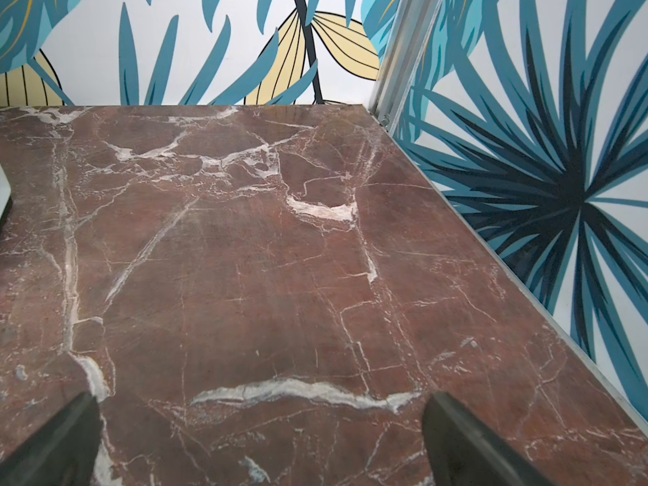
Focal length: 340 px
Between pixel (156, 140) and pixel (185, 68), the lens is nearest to pixel (156, 140).
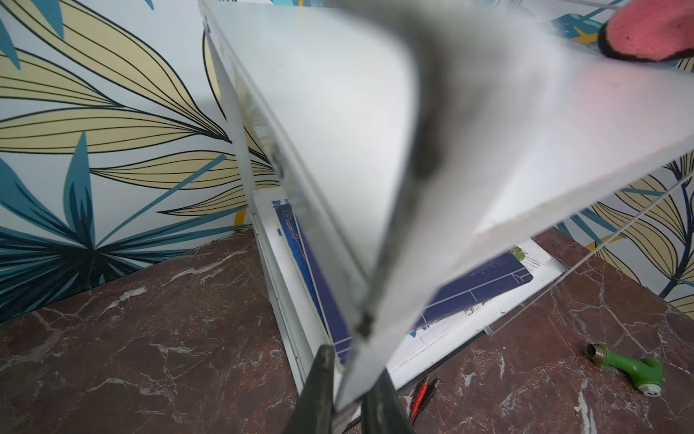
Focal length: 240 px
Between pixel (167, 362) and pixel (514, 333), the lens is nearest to pixel (167, 362).
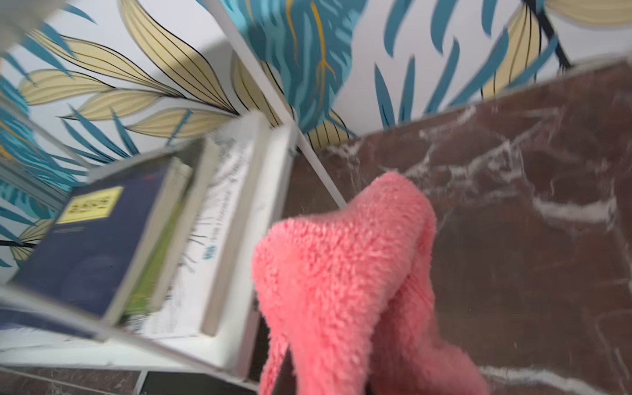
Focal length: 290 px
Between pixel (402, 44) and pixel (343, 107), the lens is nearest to pixel (402, 44).
